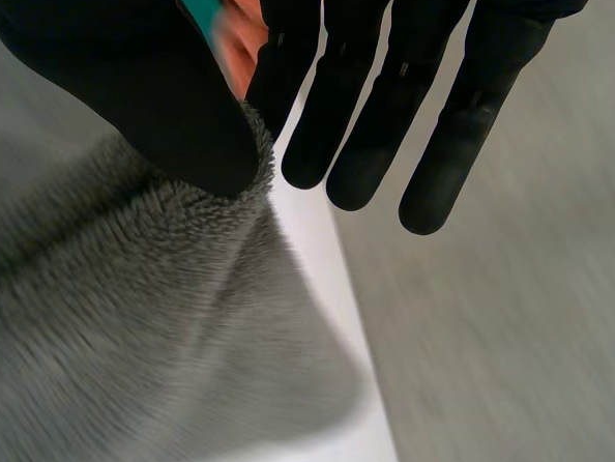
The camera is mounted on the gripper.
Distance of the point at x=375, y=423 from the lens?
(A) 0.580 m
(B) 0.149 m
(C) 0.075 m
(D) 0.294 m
A
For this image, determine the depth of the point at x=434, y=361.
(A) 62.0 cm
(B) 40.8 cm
A
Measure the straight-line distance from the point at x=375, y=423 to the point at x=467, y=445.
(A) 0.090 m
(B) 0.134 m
B
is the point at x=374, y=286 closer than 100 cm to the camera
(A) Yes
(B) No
A
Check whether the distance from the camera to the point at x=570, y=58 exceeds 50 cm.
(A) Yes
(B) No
A
